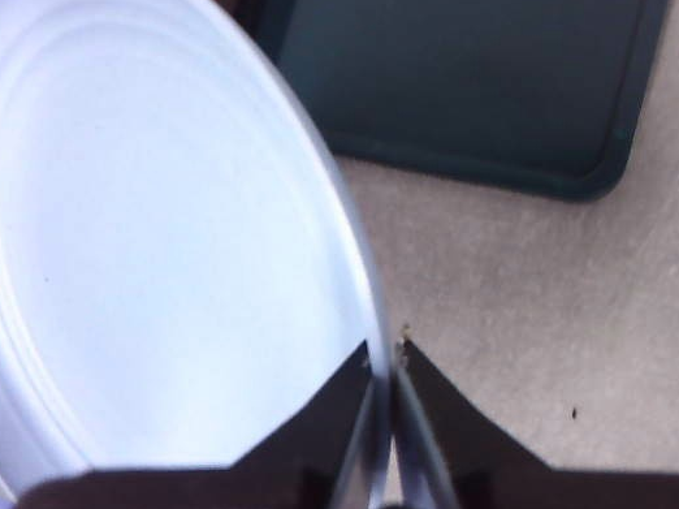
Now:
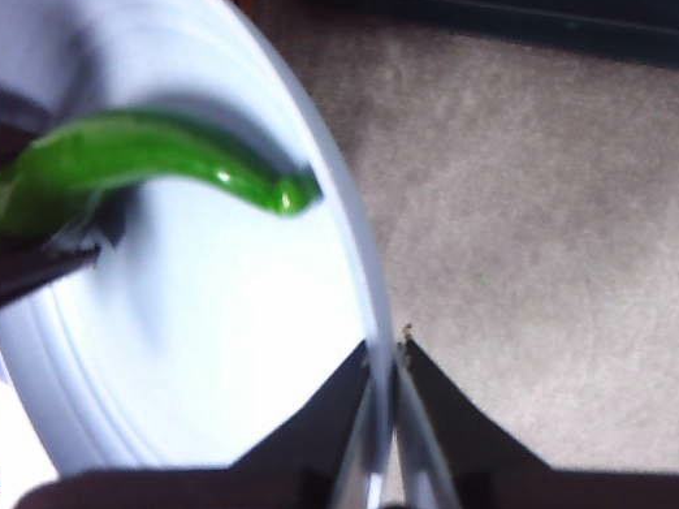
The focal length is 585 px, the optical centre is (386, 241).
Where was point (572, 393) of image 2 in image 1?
hidden
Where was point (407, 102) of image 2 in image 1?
hidden
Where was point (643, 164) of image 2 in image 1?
[415, 226]
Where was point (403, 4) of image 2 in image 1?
hidden
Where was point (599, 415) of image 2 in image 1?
hidden
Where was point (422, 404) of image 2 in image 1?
on the gripper
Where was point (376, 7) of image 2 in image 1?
hidden
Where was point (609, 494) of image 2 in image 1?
on the gripper
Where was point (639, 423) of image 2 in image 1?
hidden
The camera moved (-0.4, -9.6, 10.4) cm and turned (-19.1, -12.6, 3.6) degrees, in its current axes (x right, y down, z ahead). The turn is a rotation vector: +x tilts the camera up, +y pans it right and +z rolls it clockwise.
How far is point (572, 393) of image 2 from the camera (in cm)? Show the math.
Same point in image 1: hidden, so can't triangulate
Estimated depth ≈ 23.0 cm
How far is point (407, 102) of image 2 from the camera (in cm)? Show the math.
Same point in image 1: hidden, so can't triangulate
Estimated depth ≈ 24.7 cm
